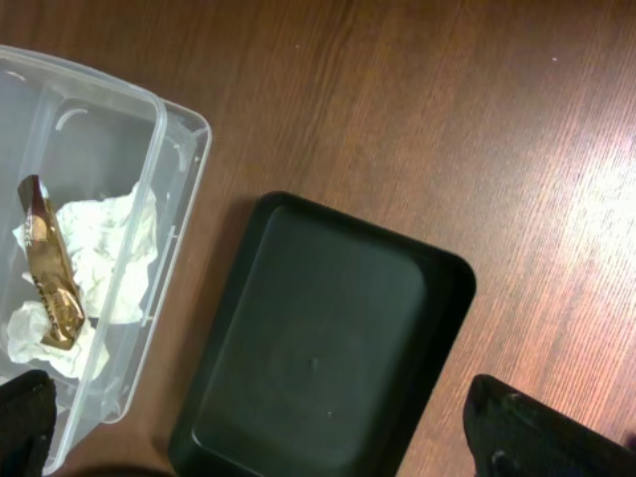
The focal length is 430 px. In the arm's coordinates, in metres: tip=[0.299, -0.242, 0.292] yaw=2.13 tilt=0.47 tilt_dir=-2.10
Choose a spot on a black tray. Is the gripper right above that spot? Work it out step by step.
Black tray: pixel (345, 302)
Where the gripper would land: (335, 272)
Error right in the picture: about 0.008 m
Error up in the picture: about -0.026 m
Picture right, in the arm's axes = (cos(yaw), sin(yaw)) = (cos(2.13), sin(2.13)) = (-0.531, 0.848)
Picture up, in the arm's axes = (-sin(yaw), cos(yaw)) = (-0.848, -0.531)
Move = error right * picture right + error up * picture up = 0.008 * (-0.531, 0.848) + (-0.026) * (-0.848, -0.531) = (0.018, 0.021) m
Target = tip + move = (0.299, -0.242) + (0.018, 0.021) = (0.317, -0.221) m
Length of the move = sqrt(0.018^2 + 0.021^2) = 0.028 m
Lined up (within 0.02 m)? 0.028 >= 0.02, so no
